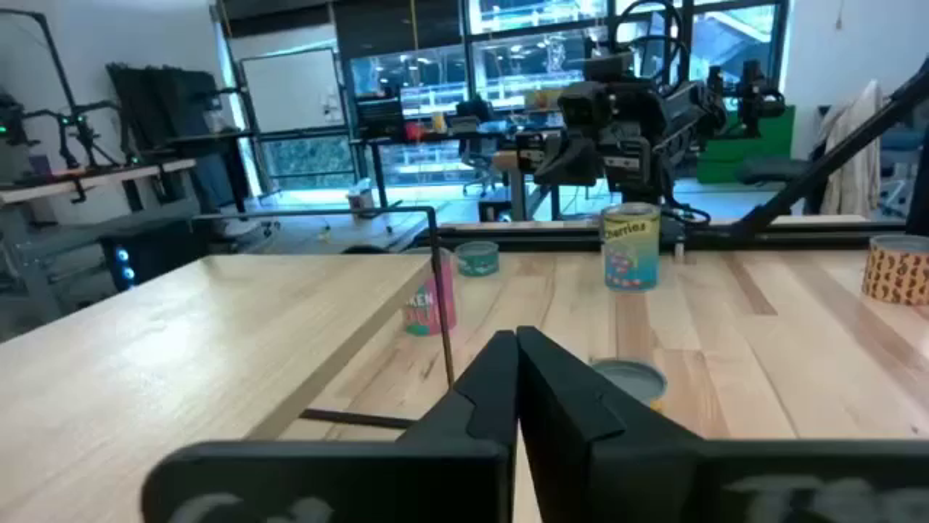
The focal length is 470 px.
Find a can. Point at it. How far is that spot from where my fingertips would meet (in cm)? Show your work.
Where the fingertips would meet: at (512, 349), depth ≈ 11.0 cm
Can: at (630, 220), depth ≈ 56.2 cm
Forward = object depth - fingertip depth = 56.2 - 11.0 = 45.2 cm
Right of the fingertips ≈ 18.3 cm
Down from the fingertips ≈ -7.5 cm
Distance = √(forward² + right² + down²) = √(45.2² + 18.3² + (-7.5)²) = 49.3 cm
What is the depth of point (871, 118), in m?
0.610
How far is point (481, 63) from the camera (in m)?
4.070
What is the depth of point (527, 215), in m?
2.266
